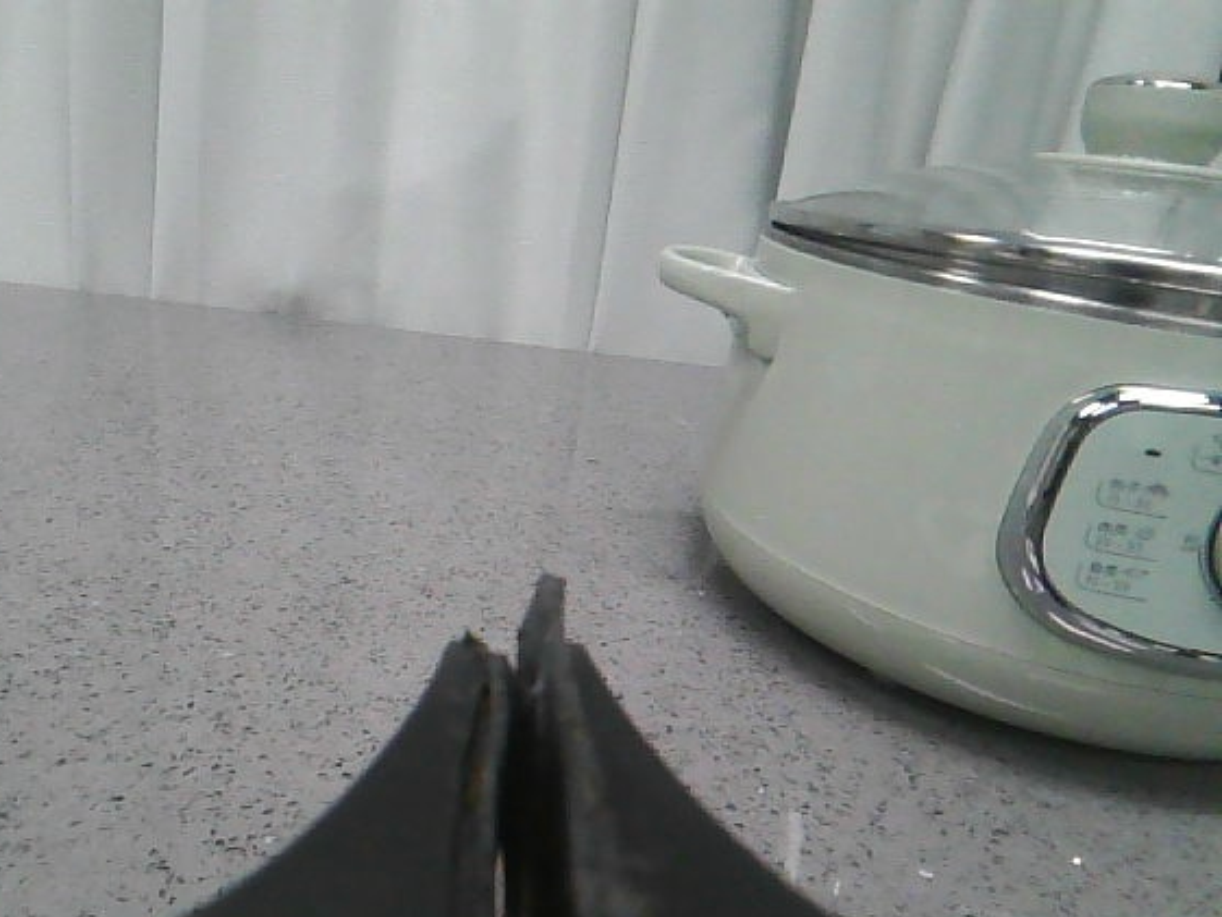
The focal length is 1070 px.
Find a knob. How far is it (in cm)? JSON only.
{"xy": [1151, 114], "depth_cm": 34.5}
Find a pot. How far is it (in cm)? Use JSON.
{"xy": [961, 502], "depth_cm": 30.0}
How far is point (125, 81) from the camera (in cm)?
71.0
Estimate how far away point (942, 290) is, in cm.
29.8
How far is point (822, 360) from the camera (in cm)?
33.1
